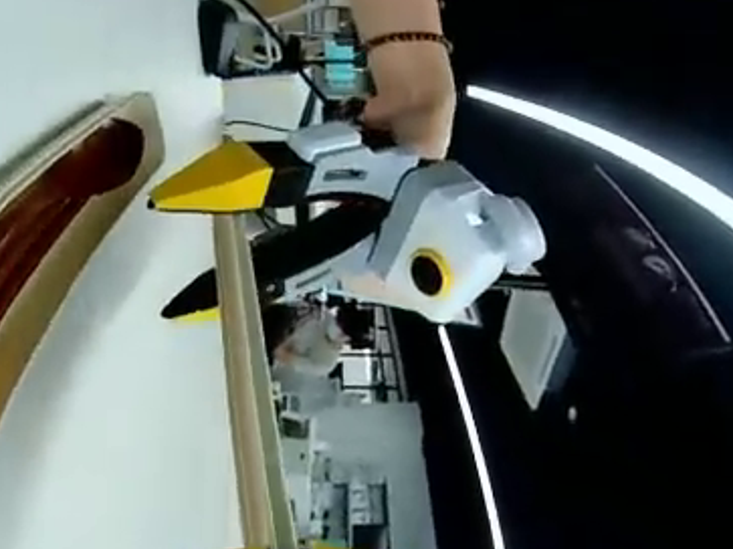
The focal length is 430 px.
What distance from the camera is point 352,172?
20.7 cm

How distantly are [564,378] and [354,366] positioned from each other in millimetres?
3633

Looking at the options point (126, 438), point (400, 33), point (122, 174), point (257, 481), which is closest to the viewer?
point (257, 481)

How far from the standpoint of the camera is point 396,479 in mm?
5199

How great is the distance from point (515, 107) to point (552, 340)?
2.179 m

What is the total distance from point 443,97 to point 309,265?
15.1 centimetres

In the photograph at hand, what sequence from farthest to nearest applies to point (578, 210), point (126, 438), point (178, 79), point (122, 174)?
point (578, 210) > point (178, 79) > point (126, 438) > point (122, 174)

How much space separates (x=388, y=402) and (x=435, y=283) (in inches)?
234.08

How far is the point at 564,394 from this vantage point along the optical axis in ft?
9.818

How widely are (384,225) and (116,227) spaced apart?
16.0 centimetres

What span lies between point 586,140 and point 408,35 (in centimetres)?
314.4

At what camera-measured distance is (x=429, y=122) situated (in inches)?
10.50

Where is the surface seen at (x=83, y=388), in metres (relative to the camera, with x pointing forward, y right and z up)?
(0.178, -0.145, -0.054)

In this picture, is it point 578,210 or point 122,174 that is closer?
point 122,174

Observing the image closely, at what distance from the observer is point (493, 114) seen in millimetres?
4171

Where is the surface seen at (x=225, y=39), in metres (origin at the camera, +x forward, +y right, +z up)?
(0.400, -0.138, 0.267)

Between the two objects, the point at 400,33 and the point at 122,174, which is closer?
the point at 122,174

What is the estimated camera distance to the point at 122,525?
0.195m

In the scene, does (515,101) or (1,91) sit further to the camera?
(515,101)

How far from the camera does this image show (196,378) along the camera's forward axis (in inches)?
15.01

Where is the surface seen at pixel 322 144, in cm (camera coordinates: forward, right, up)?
(18.7, -1.8, 6.0)

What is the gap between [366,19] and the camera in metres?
0.265

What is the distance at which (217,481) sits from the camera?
426mm
